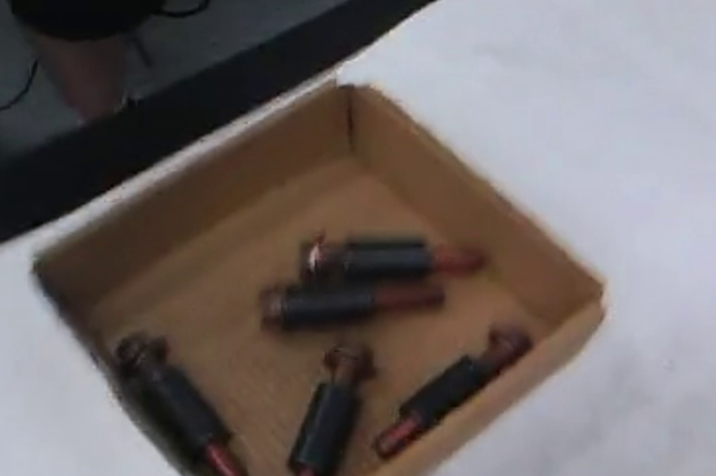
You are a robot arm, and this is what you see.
1. For a two-finger grasp, how wide is the cardboard box, in cm? No need to be exact. Number only.
16
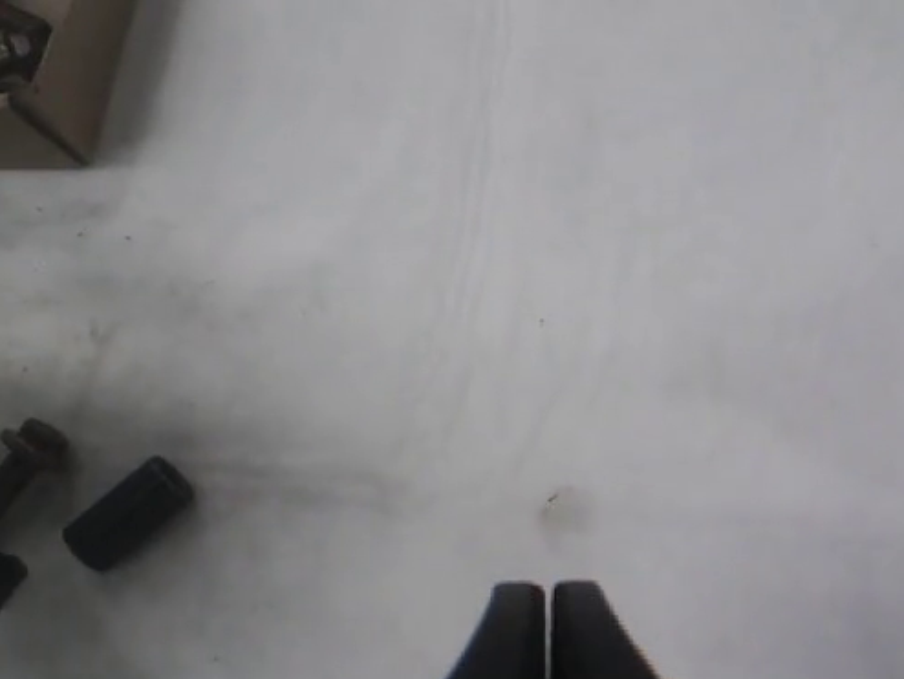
2. For a two-finger grasp, how wide is the sleeve, in cm? No need to be exact. Number only.
2
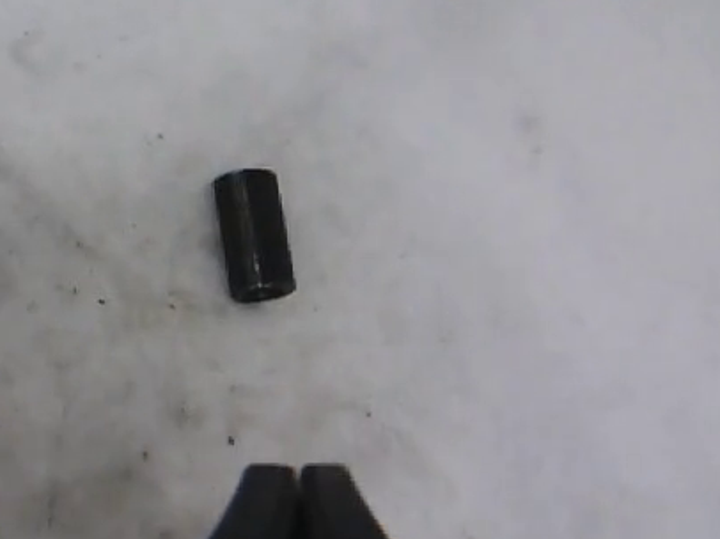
3. For a two-finger grasp, how wide is the black sleeve, in cm? No need to be exact. Number only.
2
